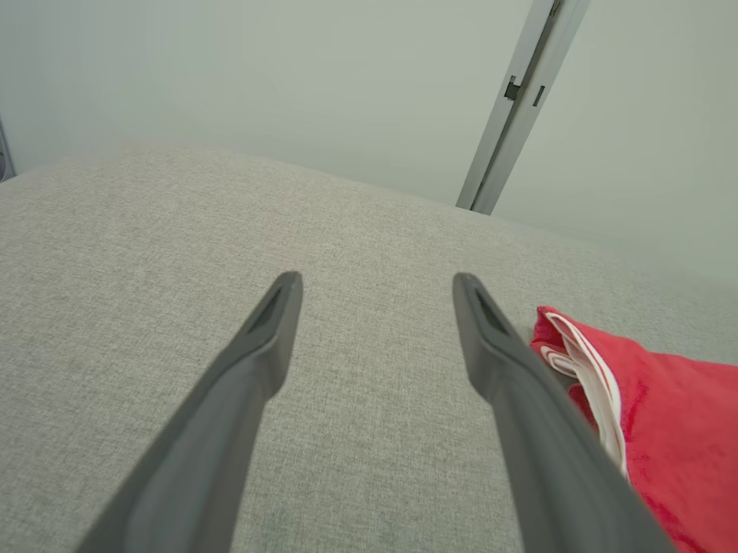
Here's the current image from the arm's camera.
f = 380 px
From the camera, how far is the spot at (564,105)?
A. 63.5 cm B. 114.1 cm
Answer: A
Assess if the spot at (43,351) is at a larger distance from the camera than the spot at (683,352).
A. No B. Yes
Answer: A
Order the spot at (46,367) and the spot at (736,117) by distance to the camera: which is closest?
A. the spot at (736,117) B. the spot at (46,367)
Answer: B
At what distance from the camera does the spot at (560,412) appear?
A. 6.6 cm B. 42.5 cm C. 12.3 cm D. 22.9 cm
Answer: A
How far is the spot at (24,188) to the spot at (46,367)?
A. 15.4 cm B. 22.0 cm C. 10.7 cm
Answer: B
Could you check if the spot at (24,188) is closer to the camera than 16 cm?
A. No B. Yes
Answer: A
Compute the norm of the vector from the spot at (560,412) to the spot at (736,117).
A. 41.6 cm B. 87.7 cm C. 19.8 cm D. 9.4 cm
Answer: B
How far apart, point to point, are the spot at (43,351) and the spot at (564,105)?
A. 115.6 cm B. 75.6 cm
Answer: B
